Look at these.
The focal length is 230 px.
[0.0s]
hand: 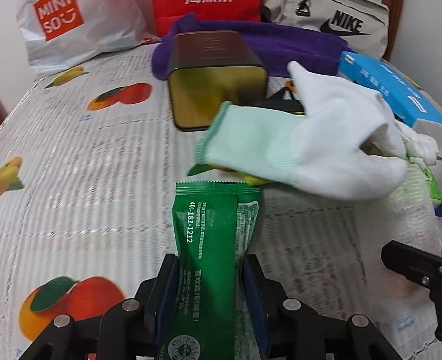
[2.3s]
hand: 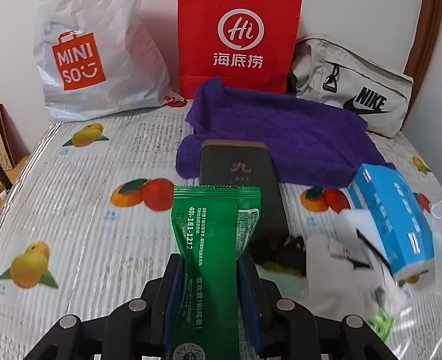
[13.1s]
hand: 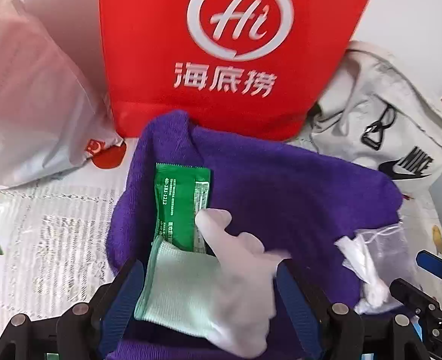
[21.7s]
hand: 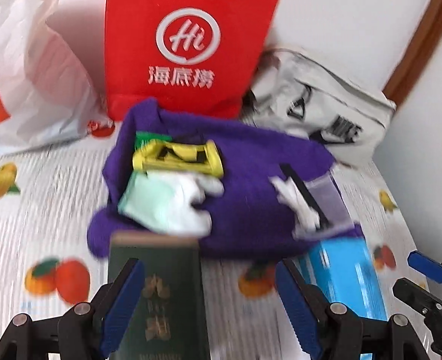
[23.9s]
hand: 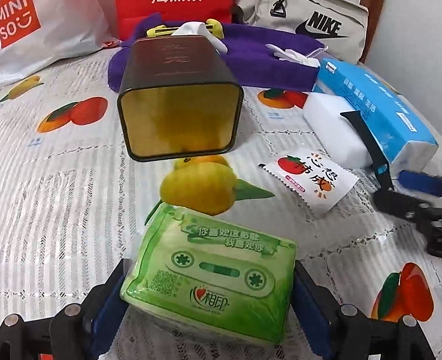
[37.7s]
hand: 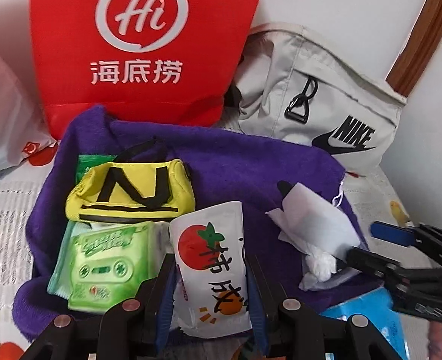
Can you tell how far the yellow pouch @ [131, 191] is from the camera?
around 7.3 inches
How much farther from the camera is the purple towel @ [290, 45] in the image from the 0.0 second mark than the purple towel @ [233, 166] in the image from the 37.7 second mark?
4.2 inches
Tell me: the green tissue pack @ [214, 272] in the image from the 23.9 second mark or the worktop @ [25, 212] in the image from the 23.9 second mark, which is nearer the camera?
the green tissue pack
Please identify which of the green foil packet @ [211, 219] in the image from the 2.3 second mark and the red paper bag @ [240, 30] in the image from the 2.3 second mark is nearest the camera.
the green foil packet
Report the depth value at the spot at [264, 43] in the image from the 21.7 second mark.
around 11.9 inches
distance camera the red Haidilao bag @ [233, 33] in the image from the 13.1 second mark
around 6.5 inches
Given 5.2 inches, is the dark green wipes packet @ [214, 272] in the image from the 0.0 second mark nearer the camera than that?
yes
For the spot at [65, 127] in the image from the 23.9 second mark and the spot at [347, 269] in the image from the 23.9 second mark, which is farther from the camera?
the spot at [65, 127] in the image from the 23.9 second mark
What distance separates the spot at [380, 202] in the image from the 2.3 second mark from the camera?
around 9.5 inches
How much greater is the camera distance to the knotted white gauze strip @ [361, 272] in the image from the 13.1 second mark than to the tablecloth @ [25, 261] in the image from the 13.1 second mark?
around 2.1 inches
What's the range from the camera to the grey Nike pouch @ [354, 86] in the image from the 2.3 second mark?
around 16.5 inches
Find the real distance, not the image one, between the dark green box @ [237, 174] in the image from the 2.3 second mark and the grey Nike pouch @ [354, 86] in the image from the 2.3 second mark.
around 15.4 inches
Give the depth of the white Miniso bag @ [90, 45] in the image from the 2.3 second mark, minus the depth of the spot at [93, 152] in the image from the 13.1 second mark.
1.5 inches
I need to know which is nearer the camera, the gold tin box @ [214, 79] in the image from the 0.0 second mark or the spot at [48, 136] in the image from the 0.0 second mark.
the gold tin box @ [214, 79] in the image from the 0.0 second mark
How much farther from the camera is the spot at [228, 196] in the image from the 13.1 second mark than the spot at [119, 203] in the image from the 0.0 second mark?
3.5 inches
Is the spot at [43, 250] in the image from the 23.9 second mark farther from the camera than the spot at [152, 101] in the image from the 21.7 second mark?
no
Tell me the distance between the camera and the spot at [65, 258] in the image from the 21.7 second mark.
around 8.0 inches
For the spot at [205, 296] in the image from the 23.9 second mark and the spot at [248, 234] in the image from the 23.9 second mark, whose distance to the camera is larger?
the spot at [248, 234] in the image from the 23.9 second mark
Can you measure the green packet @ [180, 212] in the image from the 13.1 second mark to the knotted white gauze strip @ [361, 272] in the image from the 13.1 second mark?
around 8.0 inches
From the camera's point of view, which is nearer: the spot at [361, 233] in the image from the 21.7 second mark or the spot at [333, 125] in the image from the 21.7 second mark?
the spot at [361, 233] in the image from the 21.7 second mark
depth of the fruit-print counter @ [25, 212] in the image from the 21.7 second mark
around 8.4 inches
